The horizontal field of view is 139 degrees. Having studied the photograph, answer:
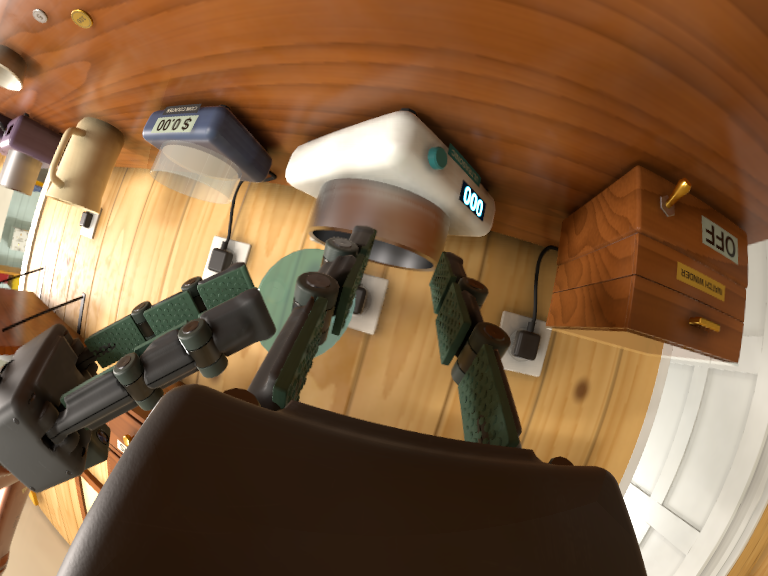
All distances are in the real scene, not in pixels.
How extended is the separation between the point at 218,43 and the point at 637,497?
1.927m

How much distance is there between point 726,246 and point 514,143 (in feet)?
0.696

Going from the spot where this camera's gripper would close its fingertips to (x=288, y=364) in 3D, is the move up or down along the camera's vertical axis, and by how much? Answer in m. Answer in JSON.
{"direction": "down", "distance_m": 0.027}

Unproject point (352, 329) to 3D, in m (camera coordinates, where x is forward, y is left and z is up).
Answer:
(0.468, 0.047, -0.062)

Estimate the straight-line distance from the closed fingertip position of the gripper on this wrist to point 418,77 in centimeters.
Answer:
13.4

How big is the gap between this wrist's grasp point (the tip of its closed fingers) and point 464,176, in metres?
0.141

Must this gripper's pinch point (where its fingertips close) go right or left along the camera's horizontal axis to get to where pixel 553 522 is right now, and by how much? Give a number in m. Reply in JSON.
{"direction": "right", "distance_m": 0.017}

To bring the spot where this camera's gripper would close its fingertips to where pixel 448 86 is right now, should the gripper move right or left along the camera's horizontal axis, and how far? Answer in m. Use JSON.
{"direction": "right", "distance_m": 0.033}

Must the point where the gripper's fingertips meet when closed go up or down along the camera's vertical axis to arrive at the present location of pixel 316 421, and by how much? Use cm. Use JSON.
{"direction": "down", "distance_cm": 3.1}

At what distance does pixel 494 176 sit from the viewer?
11.21 inches

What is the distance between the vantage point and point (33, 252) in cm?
61.1

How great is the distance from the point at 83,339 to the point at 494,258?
3.079ft

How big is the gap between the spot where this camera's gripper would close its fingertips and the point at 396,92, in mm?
139

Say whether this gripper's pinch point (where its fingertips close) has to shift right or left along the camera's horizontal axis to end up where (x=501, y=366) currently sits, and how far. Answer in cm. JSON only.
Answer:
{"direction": "right", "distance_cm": 3.0}

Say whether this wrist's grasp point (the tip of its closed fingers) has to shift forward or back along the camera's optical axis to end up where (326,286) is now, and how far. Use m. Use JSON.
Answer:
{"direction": "back", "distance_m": 0.060}

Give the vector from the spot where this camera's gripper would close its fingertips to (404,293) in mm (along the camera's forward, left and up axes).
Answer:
(296, -20, -16)

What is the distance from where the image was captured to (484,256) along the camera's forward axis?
1.506ft

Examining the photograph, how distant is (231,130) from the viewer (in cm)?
26.4

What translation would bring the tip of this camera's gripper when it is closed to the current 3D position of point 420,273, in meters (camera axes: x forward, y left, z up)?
(0.297, -0.044, 0.014)

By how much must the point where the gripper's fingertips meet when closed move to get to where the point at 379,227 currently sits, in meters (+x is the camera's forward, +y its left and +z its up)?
(0.074, 0.014, 0.039)
